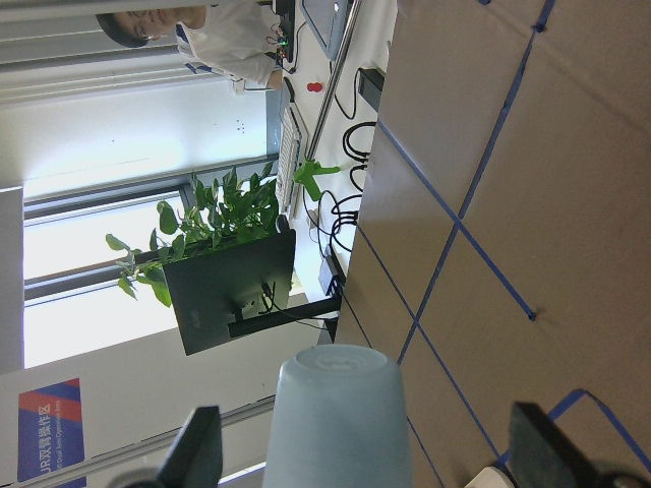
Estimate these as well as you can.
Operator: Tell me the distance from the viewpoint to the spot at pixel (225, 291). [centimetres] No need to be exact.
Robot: Its depth is about 119 cm.
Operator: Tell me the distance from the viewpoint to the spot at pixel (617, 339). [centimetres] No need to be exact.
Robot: Its depth is about 43 cm.
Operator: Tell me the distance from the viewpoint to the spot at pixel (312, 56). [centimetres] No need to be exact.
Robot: Its depth is about 112 cm.
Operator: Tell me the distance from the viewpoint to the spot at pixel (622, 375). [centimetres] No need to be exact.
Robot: Its depth is about 43 cm.
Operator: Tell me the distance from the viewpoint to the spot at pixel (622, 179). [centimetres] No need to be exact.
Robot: Its depth is about 39 cm.
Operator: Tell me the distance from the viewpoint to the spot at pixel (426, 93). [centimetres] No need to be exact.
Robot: Its depth is about 61 cm.
